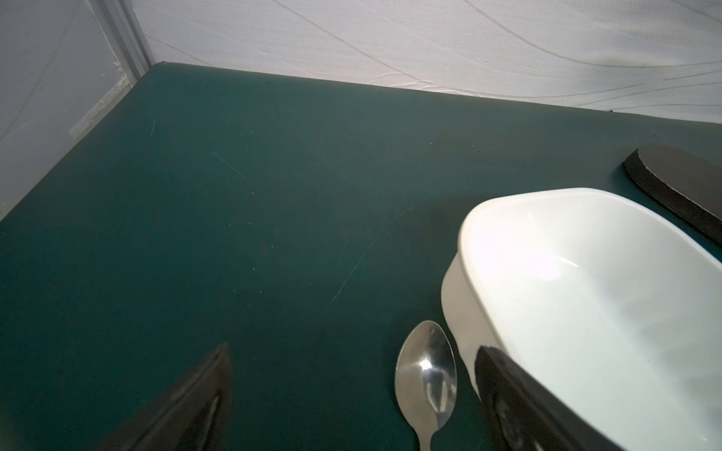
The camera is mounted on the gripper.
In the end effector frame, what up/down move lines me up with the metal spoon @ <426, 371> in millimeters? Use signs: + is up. -49
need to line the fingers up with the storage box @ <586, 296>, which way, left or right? right
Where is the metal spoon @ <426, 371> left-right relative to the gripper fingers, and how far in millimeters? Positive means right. 39
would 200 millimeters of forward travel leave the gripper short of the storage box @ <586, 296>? No.
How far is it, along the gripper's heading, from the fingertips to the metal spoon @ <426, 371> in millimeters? 29
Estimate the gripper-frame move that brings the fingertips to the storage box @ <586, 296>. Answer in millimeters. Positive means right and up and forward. [184, -55, 93]
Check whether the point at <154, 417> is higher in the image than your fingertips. No.
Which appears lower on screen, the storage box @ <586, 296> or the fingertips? The fingertips.
